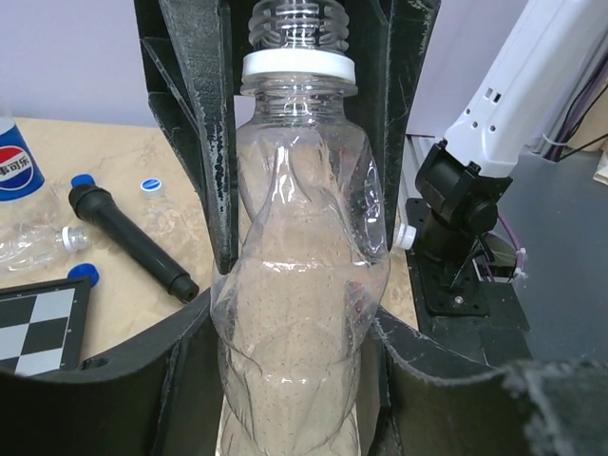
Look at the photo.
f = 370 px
If the two objects switched spots, which would shift right in the camera's view, the cap at (85, 270) or the bottle at (294, 306)?
=> the cap
Sliding the cap at (85, 270) straight sideways out of the frame, which way is the longer trip, left or right?
=> right
